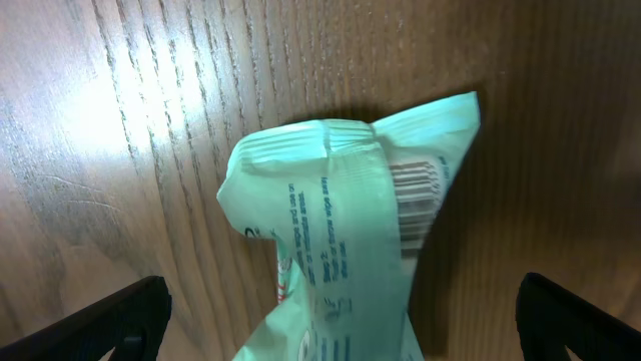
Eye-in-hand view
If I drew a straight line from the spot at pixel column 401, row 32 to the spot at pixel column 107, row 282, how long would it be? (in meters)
Straight line: 0.151 m.
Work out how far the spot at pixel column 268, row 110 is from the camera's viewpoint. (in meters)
0.109 m, roughly.
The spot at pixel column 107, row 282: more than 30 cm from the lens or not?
no
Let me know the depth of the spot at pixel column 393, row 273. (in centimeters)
Somewhere near 7.7 cm.
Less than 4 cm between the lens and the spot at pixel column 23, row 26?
no
